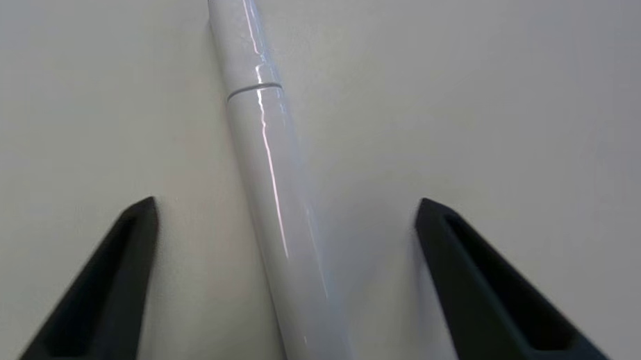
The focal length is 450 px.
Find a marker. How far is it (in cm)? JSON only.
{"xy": [266, 145], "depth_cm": 11.9}
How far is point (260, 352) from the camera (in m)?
0.120
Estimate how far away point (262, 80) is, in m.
0.122
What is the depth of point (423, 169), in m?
0.129
